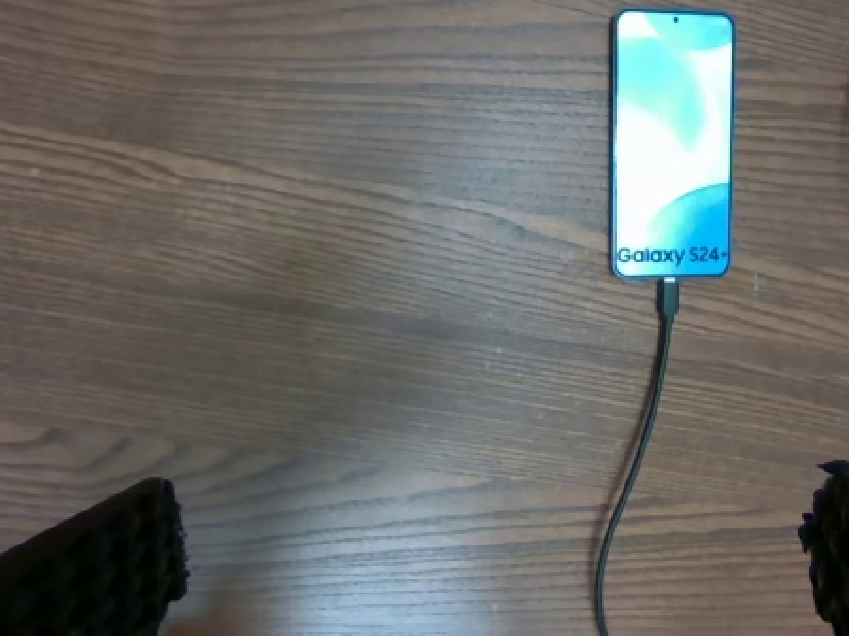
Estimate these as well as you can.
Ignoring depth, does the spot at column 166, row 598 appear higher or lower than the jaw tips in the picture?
lower
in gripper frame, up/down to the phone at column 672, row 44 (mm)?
up: 48
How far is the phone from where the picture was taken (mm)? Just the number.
360
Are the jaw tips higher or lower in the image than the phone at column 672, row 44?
lower
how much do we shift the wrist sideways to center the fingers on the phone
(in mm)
right: 115
